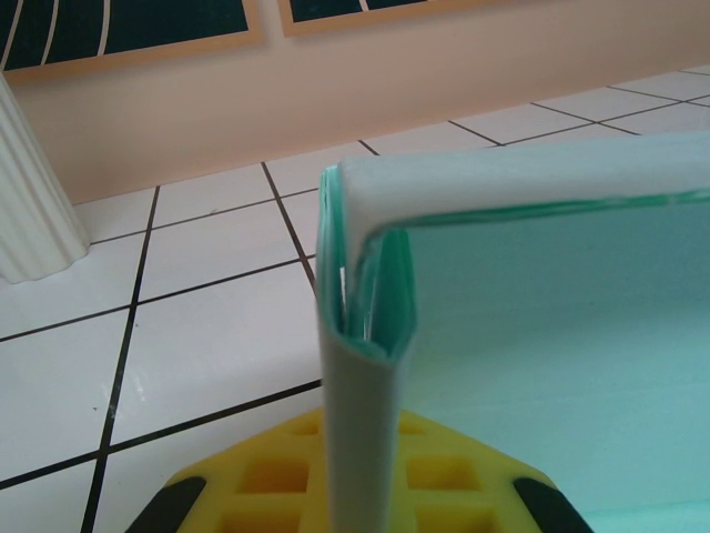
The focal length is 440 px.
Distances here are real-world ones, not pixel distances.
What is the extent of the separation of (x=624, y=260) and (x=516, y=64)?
49.7 cm

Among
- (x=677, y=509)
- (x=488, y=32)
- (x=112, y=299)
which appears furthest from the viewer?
(x=488, y=32)

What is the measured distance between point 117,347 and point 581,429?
0.206 metres

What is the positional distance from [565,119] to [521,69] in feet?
0.380

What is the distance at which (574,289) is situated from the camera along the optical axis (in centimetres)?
8.0

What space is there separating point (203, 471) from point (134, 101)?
0.428 metres

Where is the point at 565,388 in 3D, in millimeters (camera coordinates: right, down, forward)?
(46, 26, 94)

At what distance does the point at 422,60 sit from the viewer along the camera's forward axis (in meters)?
0.463

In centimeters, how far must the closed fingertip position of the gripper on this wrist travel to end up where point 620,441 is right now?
6.4

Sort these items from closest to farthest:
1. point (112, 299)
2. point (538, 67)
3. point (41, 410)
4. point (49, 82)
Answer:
point (41, 410) → point (112, 299) → point (49, 82) → point (538, 67)

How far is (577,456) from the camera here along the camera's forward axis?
106 millimetres

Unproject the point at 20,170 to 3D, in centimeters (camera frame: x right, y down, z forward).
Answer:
(-19.8, -5.9, 25.9)

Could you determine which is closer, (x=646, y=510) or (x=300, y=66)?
(x=646, y=510)

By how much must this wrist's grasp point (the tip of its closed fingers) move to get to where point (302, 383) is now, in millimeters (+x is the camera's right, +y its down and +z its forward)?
(-22, 13, 87)

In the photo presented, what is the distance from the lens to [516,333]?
0.085 meters

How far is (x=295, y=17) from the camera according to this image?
41.1cm

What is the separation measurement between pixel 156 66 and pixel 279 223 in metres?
0.218

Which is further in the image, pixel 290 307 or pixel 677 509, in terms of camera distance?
pixel 290 307

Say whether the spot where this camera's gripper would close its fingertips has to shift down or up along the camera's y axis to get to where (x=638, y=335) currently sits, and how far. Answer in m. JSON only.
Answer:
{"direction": "up", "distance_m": 0.021}

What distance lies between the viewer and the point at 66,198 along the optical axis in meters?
0.296

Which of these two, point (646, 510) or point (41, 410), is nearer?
point (646, 510)

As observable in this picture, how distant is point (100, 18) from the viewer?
37.0cm

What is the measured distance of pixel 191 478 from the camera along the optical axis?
6.4 centimetres

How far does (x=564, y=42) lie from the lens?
49.9 centimetres

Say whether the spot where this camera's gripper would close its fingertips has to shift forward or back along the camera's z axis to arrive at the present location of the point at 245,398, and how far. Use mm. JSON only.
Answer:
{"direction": "forward", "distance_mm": 85}

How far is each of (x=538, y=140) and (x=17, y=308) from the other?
1.332 ft

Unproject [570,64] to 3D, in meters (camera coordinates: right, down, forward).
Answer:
(0.258, -0.241, 0.514)
